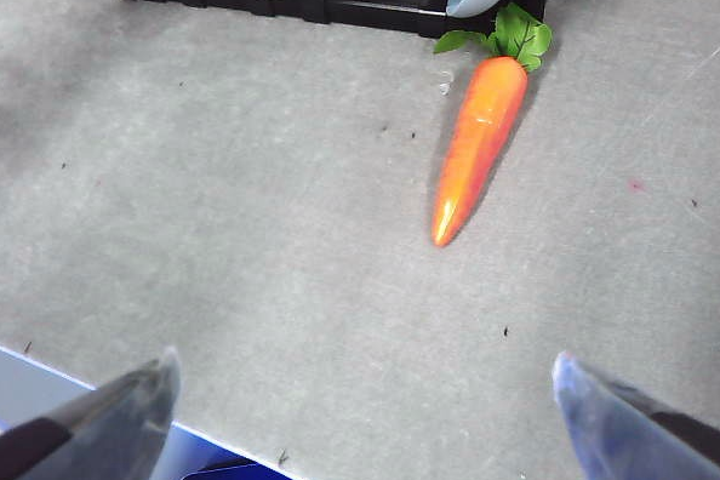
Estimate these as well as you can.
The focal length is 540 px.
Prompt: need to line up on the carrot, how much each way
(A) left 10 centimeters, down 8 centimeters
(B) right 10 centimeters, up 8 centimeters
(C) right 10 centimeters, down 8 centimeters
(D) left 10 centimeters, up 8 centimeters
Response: B

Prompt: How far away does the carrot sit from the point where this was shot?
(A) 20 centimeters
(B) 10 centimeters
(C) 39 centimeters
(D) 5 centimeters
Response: C

